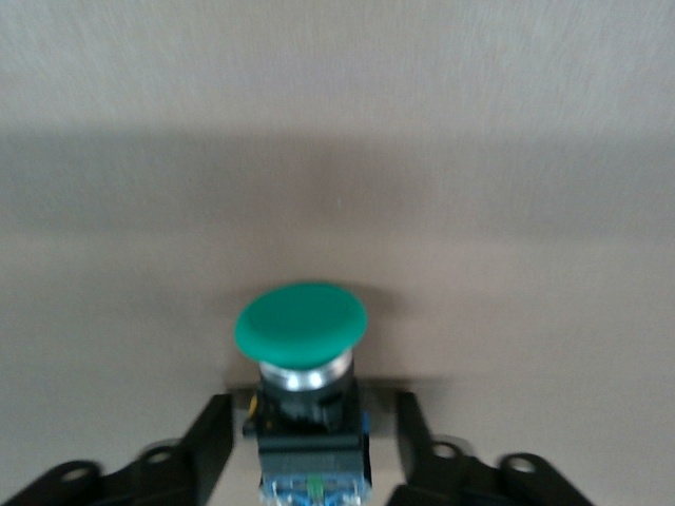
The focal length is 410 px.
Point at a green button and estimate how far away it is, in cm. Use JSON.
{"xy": [299, 326], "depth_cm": 11.4}
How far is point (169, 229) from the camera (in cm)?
12.9
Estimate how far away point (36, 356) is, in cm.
14.6
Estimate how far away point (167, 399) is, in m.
0.153
